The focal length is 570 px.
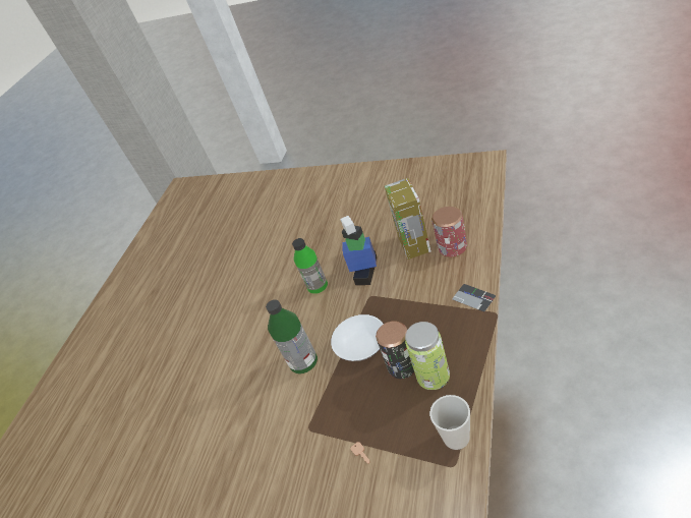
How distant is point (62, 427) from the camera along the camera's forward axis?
4.494ft

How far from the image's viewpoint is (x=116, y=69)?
2.377 metres

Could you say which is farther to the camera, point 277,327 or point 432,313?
point 432,313

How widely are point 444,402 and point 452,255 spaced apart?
0.461 m

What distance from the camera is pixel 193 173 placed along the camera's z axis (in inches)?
112.66

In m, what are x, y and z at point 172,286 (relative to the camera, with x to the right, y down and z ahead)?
(-0.490, 0.078, 1.635)

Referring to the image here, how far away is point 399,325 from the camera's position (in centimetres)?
115.7

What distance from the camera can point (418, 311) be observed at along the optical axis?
1.327m

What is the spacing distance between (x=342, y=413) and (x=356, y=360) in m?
0.118

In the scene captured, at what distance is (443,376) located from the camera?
1143 mm

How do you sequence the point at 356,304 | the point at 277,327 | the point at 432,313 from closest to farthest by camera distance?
the point at 277,327
the point at 432,313
the point at 356,304

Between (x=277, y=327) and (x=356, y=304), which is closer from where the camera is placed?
(x=277, y=327)

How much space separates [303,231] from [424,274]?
0.417 meters

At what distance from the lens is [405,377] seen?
3.936ft

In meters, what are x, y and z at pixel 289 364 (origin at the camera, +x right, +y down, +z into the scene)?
(-0.125, 0.237, 1.280)

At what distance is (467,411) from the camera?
40.46 inches

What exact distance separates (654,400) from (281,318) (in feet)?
4.147

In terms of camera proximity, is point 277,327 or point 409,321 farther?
point 409,321

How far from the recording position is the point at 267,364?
1.338m

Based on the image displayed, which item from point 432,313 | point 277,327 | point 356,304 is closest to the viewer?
point 277,327

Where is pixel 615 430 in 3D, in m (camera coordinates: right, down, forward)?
(0.819, 0.523, 1.709)

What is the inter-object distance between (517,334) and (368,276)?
87.5cm

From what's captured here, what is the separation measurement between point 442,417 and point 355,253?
18.89 inches
